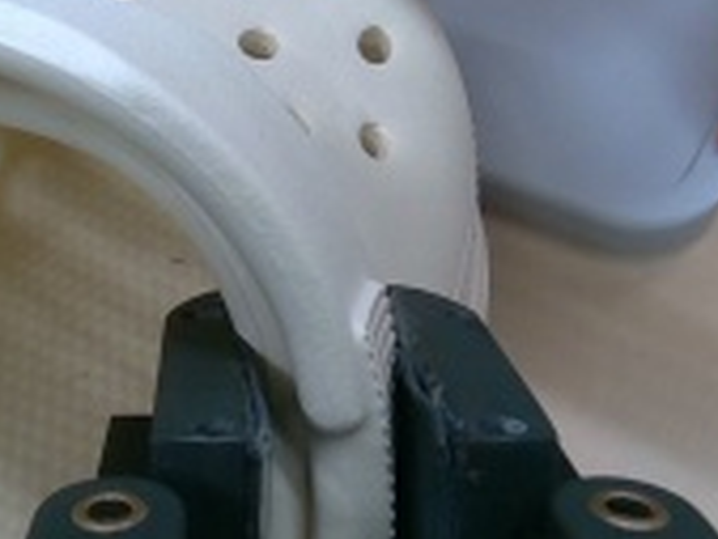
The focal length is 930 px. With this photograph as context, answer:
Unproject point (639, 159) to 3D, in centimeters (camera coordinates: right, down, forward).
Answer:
(6.6, -2.6, 23.3)

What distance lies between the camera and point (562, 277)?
0.229 meters

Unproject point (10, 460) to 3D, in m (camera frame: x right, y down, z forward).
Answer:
(-0.064, 0.035, 0.162)

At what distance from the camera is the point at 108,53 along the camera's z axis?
0.081 m

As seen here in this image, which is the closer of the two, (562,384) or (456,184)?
(456,184)

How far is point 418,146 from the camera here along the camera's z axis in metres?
0.162

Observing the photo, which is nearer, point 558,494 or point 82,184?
point 558,494

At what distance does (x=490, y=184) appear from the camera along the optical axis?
0.235 metres

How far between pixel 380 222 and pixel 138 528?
0.272 feet

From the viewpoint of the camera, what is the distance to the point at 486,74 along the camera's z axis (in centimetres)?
25.3

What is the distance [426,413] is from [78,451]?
101mm

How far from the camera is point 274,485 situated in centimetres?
9.0

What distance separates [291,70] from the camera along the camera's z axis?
0.163m

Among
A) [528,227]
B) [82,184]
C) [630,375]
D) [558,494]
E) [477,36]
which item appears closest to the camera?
[558,494]

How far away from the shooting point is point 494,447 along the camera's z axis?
0.076 m

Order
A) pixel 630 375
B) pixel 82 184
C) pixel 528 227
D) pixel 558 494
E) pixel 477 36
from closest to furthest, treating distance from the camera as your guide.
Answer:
pixel 558 494
pixel 82 184
pixel 630 375
pixel 528 227
pixel 477 36

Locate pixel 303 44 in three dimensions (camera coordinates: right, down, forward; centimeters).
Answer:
(-1.0, -4.0, 16.7)

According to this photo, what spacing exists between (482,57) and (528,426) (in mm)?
193

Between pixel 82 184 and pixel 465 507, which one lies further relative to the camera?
pixel 82 184

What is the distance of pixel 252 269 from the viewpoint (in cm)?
8.6

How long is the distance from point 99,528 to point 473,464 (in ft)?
0.099

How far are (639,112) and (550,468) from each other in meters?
0.181

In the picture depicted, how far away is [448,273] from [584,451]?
0.225 feet
